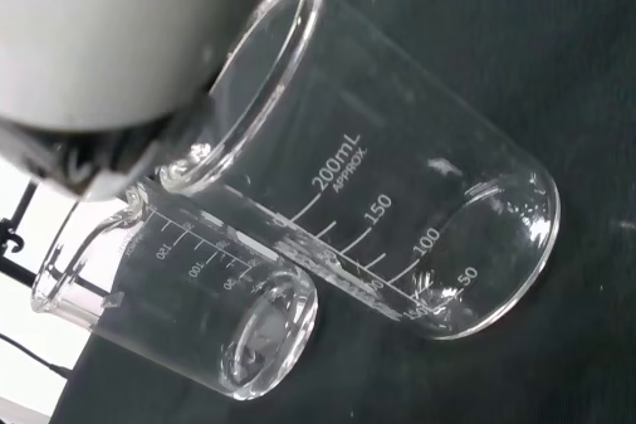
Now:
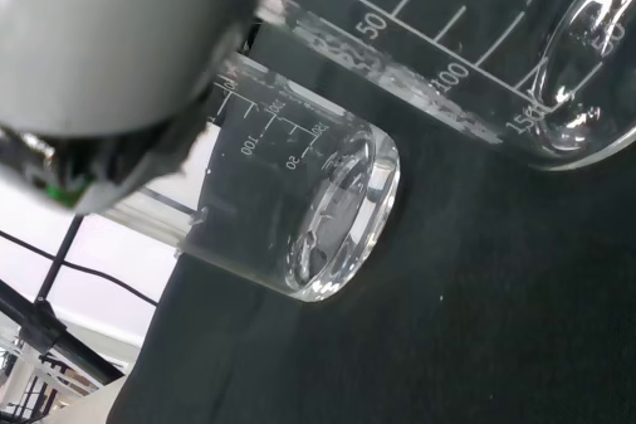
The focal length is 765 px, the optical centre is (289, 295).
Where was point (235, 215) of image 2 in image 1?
[184, 328]
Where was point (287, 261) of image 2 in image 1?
[220, 364]
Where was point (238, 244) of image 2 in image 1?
[185, 351]
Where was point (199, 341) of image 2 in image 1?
[123, 417]
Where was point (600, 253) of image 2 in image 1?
[458, 401]
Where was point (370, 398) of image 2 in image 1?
out of view
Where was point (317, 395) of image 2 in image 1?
out of view
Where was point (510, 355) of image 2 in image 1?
out of view
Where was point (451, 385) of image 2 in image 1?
out of view
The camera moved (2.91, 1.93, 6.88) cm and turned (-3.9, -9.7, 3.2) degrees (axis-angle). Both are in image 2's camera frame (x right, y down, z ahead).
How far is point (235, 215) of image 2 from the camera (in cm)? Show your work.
Match in image 1: (184, 328)
Lens distortion: small
With the camera's turn undone = (184, 328) rotated by (3.9, 9.7, -3.2) degrees = (315, 278)
Parallax in x = 315 - 235 = 80 px
Pixels from centre = 315 - 289 = 26 px
Depth = (focal length * move right - pixels from centre * move ahead) / parallax = (765 * 2.91 - 26 * 6.88) / 80 = (2226.15 - 178.88) / 80 = 2047.27 / 80 = 25.6 cm
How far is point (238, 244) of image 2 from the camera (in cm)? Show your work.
Match in image 1: (185, 351)
Lens distortion: small
With the camera's turn undone = (185, 351) rotated by (3.9, 9.7, -3.2) degrees = (317, 301)
Parallax in x = 317 - 238 = 79 px
Pixels from centre = 317 - 289 = 28 px
Depth = (focal length * move right - pixels from centre * move ahead) / parallax = (765 * 2.91 - 28 * 6.88) / 79 = (2226.15 - 192.64) / 79 = 2033.51 / 79 = 25.7 cm
